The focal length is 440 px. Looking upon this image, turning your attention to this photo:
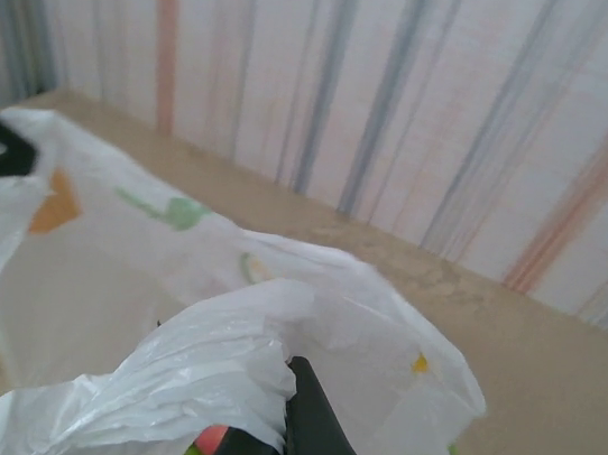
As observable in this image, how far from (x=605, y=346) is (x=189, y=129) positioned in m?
0.694

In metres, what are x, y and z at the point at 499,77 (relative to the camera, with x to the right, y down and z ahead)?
(0.223, -0.171, 0.517)

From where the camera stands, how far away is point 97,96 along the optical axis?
0.797 meters

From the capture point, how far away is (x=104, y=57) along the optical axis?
742 mm

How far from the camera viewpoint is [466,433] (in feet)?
1.515

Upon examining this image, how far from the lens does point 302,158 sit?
684 mm

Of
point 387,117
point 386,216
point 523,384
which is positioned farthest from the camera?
point 386,216

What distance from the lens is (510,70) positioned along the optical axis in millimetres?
509

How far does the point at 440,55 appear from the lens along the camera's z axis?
53.1cm

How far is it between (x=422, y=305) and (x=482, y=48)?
31.8cm

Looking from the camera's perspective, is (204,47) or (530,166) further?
(204,47)

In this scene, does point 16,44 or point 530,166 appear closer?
point 530,166

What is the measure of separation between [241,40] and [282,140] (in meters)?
0.154

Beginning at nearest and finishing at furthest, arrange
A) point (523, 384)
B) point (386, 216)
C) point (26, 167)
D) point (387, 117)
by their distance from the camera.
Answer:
point (26, 167)
point (523, 384)
point (387, 117)
point (386, 216)

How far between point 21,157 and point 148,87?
1.893ft

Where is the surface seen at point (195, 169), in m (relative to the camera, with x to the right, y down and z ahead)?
(-0.176, -0.094, 0.710)

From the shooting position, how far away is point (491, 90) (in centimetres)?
52.8

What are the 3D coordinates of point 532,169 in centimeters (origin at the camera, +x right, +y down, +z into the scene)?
(27.9, -7.1, 55.5)

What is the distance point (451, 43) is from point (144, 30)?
1.515 feet

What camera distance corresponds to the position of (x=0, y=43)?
73.1cm

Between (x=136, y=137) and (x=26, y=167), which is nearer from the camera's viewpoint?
(x=26, y=167)

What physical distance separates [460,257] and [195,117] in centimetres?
47.2

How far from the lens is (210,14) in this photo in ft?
2.037
